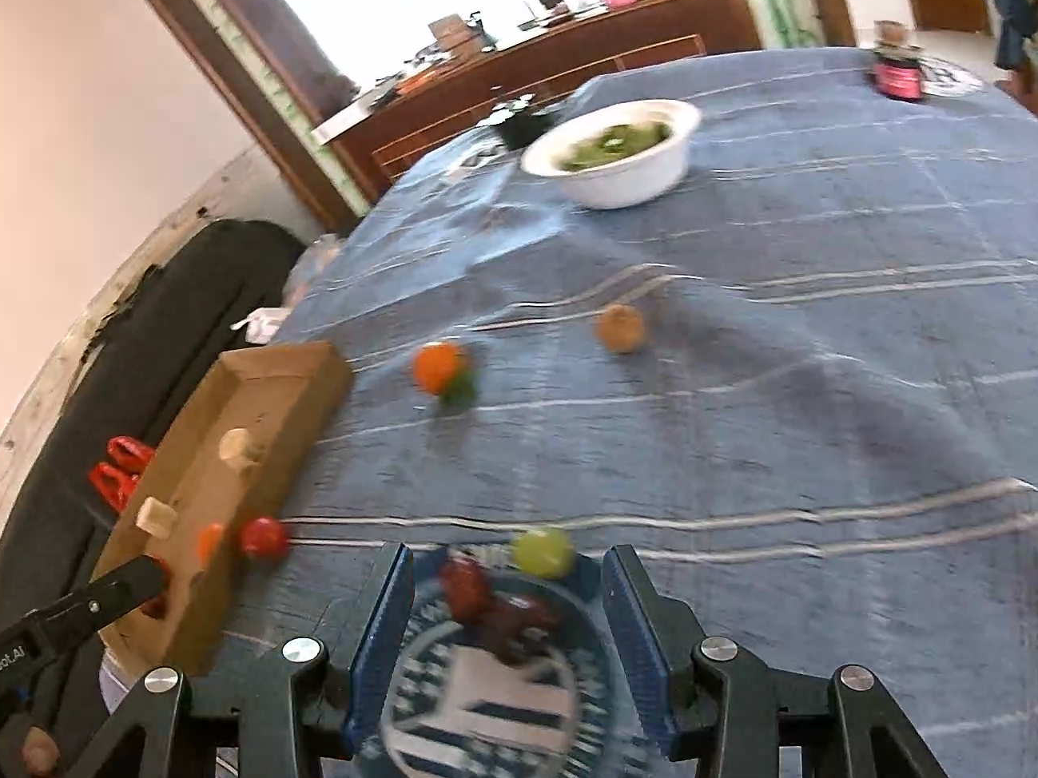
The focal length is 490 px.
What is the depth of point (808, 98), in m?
0.355
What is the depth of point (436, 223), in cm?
50.8
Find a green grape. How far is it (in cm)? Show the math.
Pixel: (542, 551)
Edge pixels: (542, 528), (542, 577)
Size in the image = 577 − 528 = 49 px
Physical size ≈ 2.1 cm
Distance = focal length × physical size / size in the image = 490 × 2.1 / 49 = 21.0 cm
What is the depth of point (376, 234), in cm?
57.5
